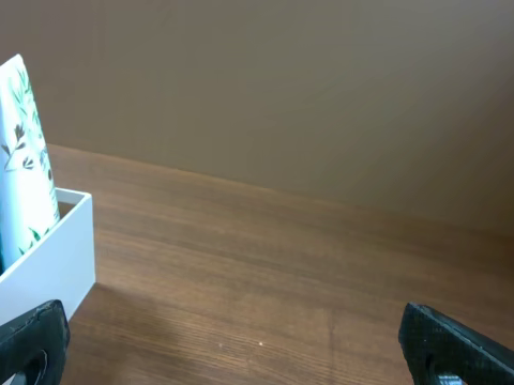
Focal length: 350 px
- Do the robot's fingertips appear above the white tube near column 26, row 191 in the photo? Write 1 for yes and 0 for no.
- 0.
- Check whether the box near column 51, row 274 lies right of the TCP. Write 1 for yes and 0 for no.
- 0
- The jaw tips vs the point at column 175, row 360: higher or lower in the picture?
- Higher.
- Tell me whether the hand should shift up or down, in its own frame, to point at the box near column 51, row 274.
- Down.
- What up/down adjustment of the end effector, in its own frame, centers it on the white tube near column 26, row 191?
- 3.4 cm down.
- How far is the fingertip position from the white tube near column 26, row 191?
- 22.6 cm.
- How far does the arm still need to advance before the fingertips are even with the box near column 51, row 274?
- 14.2 cm.
